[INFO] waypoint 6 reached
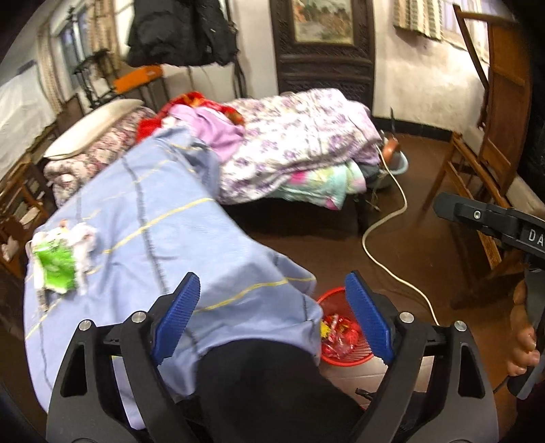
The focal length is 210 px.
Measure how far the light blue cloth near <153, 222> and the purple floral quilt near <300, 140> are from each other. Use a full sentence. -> The light blue cloth near <153, 222> and the purple floral quilt near <300, 140> are 467 millimetres apart.
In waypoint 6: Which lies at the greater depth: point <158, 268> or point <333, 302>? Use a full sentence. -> Between point <158, 268> and point <333, 302>, the greater distance from the camera belongs to point <333, 302>.
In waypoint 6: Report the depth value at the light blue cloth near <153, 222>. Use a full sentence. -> The range from the camera to the light blue cloth near <153, 222> is 260 millimetres.
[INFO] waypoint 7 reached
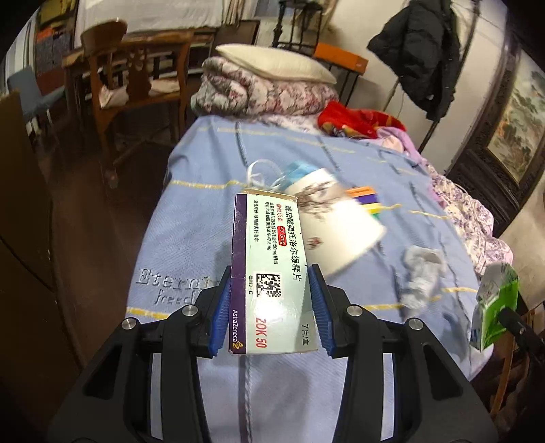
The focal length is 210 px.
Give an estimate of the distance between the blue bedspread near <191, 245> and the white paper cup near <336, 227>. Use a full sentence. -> The blue bedspread near <191, 245> and the white paper cup near <336, 227> are 132 millimetres apart.
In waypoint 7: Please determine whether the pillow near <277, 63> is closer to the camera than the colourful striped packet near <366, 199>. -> no
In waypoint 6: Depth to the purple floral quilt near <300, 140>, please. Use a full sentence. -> The purple floral quilt near <300, 140> is at a depth of 582 millimetres.
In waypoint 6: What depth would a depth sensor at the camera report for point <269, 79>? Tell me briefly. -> The depth at point <269, 79> is 1267 millimetres.
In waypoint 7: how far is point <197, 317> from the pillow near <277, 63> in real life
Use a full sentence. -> The distance of the pillow near <277, 63> from point <197, 317> is about 1073 millimetres.
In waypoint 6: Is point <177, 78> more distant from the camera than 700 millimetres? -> yes
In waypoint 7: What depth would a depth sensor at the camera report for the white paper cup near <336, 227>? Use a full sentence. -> The white paper cup near <336, 227> has a depth from the camera of 169 millimetres.
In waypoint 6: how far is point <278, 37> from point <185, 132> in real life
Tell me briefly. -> The 3D distance between point <185, 132> and point <278, 37> comes to 900 millimetres.
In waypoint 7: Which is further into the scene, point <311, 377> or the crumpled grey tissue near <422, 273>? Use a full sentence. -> Between point <311, 377> and the crumpled grey tissue near <422, 273>, the greater distance from the camera belongs to the crumpled grey tissue near <422, 273>.
